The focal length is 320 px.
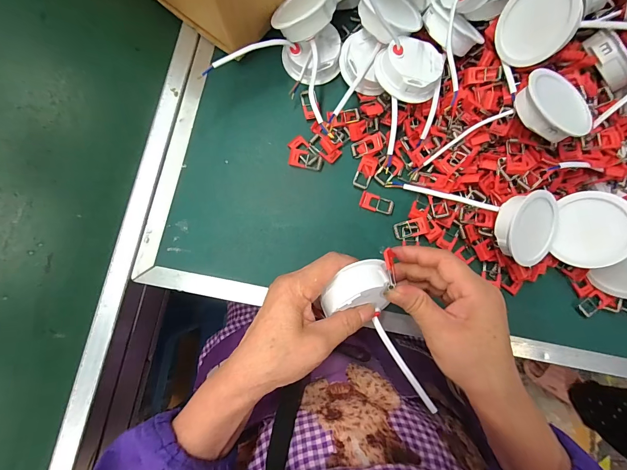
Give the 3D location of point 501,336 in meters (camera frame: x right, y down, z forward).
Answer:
(0.135, 0.073, 0.226)

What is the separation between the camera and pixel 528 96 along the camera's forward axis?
0.282 meters

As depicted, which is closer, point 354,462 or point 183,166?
point 354,462

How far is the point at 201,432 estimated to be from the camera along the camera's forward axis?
223mm

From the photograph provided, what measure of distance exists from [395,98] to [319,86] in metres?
0.093

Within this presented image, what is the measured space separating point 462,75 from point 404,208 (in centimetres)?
16.4

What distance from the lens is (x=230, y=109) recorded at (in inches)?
14.21

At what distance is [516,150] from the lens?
1.064 ft

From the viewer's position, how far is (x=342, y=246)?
33.7 cm

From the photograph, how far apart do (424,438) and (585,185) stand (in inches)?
12.25

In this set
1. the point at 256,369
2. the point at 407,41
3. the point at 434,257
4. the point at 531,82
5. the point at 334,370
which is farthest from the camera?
the point at 334,370

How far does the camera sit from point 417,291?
0.256 metres

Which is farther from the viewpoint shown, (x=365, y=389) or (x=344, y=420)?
(x=365, y=389)

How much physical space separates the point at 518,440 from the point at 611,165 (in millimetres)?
279

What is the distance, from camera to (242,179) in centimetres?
35.1

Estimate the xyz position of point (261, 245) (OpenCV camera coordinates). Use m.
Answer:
(-0.056, 0.011, 0.338)

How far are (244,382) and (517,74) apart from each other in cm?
38.6

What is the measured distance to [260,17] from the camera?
1.086ft

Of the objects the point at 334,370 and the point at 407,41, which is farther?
the point at 334,370

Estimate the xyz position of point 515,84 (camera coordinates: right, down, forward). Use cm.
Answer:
(20.4, -15.2, 32.0)

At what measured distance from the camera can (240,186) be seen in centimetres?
35.0

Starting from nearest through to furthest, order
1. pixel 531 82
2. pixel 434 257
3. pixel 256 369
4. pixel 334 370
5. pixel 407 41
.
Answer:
1. pixel 256 369
2. pixel 434 257
3. pixel 531 82
4. pixel 407 41
5. pixel 334 370

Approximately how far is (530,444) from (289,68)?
1.346ft
